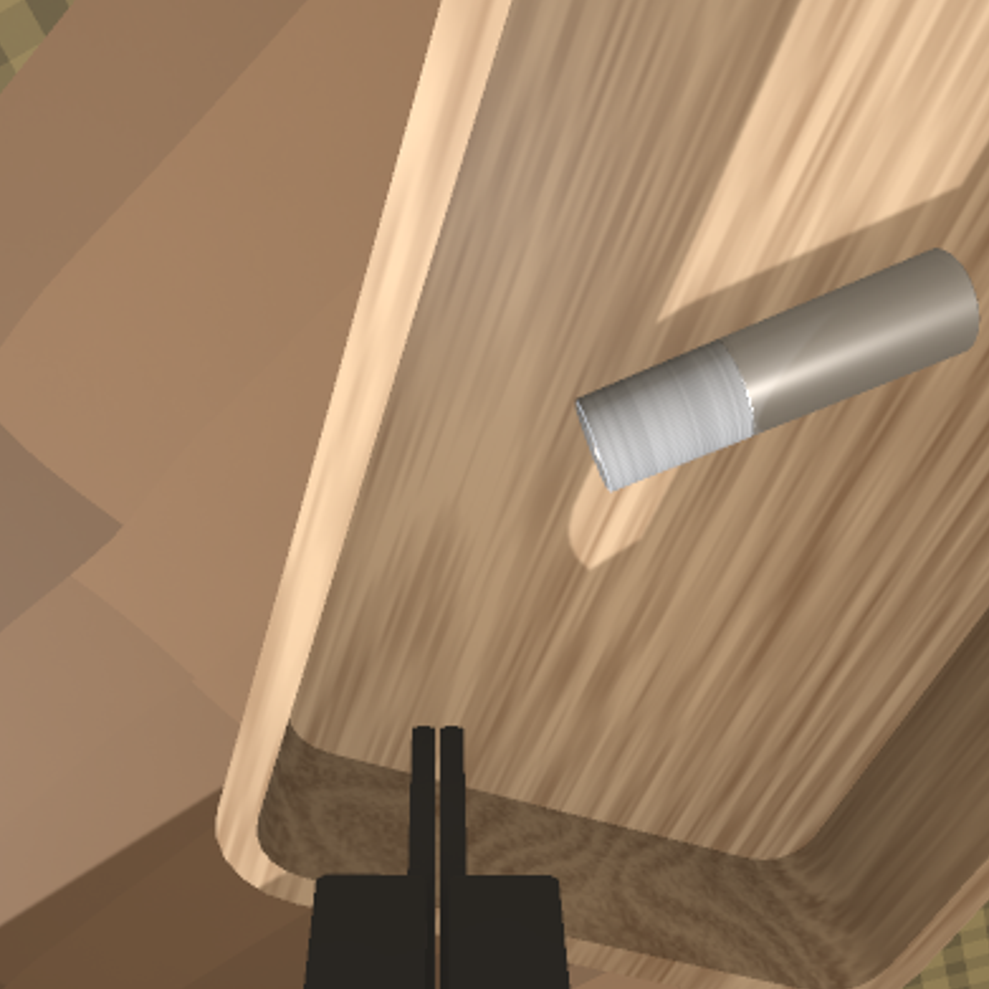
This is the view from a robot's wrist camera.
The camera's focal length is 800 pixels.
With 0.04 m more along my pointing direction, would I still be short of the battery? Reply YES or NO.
NO
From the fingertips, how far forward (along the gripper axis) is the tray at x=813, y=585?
0.027 m or so.
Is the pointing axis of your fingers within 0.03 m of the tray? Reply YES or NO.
NO
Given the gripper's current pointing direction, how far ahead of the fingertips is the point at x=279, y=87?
Around 0.051 m forward.
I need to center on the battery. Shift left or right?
Right for the battery.
